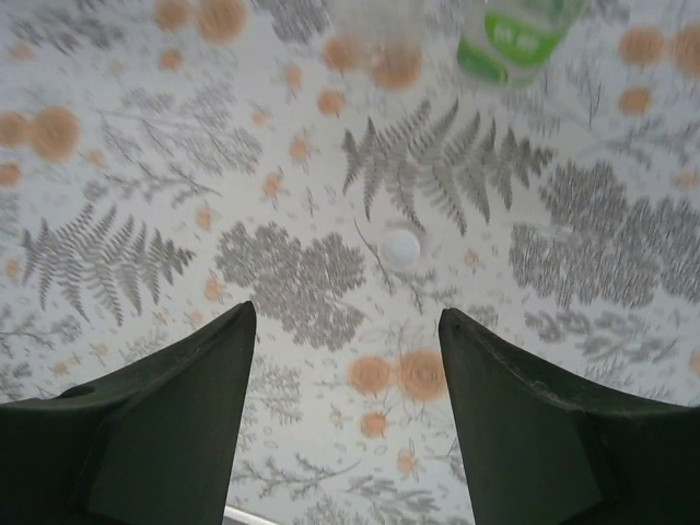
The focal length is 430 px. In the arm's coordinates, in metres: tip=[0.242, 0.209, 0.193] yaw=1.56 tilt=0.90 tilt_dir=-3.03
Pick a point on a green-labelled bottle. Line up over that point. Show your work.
Green-labelled bottle: at (509, 37)
Spot straight below the gripper: (386, 290)
Error right in the picture: about 0.074 m
Error up in the picture: about 0.146 m
Picture right, in the arm's axes = (cos(yaw), sin(yaw)) = (cos(1.56), sin(1.56)) = (0.011, 1.000)
Picture up, in the arm's axes = (-sin(yaw), cos(yaw)) = (-1.000, 0.011)
Move = error right * picture right + error up * picture up = 0.074 * (0.011, 1.000) + 0.146 * (-1.000, 0.011) = (-0.145, 0.076) m
New position = tip + move = (0.242, 0.209) + (-0.145, 0.076) = (0.097, 0.285) m
Length of the move = sqrt((-0.145)^2 + 0.076^2) = 0.164 m
Lined up before moving (within 0.02 m)? 0.164 >= 0.02, so no
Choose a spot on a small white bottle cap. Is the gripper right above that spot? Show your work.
Small white bottle cap: at (401, 247)
Spot straight below the gripper: (386, 290)
Error right in the picture: about 0.013 m
Error up in the picture: about 0.032 m
Picture right, in the arm's axes = (cos(yaw), sin(yaw)) = (cos(1.56), sin(1.56)) = (0.011, 1.000)
Picture up, in the arm's axes = (-sin(yaw), cos(yaw)) = (-1.000, 0.011)
Move = error right * picture right + error up * picture up = 0.013 * (0.011, 1.000) + 0.032 * (-1.000, 0.011) = (-0.032, 0.013) m
New position = tip + move = (0.242, 0.209) + (-0.032, 0.013) = (0.210, 0.222) m
Length of the move = sqrt((-0.032)^2 + 0.013^2) = 0.035 m
Lined up (within 0.02 m)? 0.035 >= 0.02, so no
